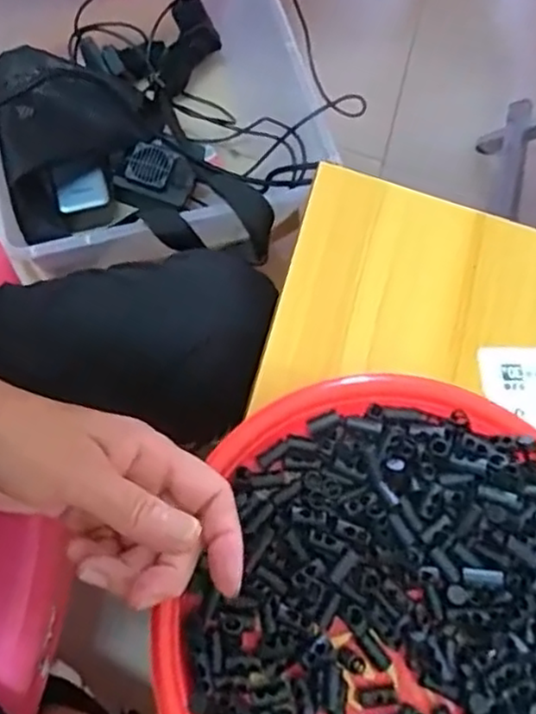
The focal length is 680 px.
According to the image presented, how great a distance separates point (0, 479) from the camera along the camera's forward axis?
0.948 feet

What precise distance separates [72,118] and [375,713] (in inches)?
21.25

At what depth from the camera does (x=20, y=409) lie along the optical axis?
296mm

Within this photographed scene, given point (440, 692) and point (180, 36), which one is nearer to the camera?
point (440, 692)

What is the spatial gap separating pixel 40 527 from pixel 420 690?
1.050ft

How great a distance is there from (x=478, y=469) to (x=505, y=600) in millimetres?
63

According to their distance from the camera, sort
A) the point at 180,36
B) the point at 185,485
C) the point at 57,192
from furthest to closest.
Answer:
the point at 180,36 → the point at 57,192 → the point at 185,485

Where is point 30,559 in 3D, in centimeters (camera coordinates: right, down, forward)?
(-19.5, 16.2, 55.3)

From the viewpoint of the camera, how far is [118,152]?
2.101 ft

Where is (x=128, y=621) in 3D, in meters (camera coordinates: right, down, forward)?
(-0.174, 0.311, 0.844)

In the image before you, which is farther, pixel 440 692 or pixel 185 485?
pixel 440 692

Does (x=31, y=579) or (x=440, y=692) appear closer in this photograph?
(x=440, y=692)

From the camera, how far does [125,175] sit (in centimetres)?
64.4

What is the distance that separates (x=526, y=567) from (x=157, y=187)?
0.446m

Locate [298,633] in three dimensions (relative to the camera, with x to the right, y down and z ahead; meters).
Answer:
(0.011, 0.134, 0.363)

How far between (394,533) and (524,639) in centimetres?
7.6

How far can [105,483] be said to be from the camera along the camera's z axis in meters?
0.284

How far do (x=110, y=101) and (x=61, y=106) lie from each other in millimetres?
49

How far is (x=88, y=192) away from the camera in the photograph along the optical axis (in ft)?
2.067

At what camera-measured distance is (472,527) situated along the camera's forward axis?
0.383 meters

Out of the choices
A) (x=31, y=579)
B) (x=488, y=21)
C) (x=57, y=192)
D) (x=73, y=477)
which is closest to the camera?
(x=73, y=477)

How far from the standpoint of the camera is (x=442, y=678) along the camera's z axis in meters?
0.371

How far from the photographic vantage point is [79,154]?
2.095 ft
